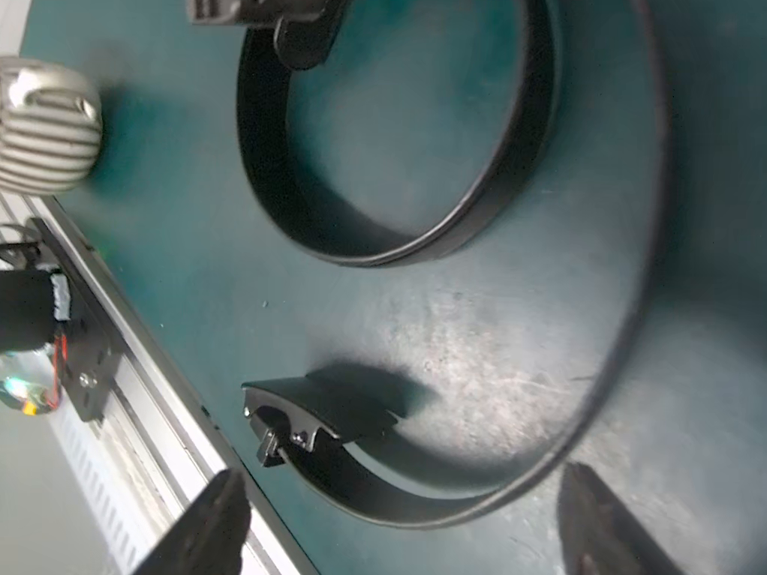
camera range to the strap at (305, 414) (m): 0.213
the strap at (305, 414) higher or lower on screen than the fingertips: higher
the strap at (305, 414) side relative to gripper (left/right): left
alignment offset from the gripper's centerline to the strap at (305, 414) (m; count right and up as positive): -0.033, -0.077
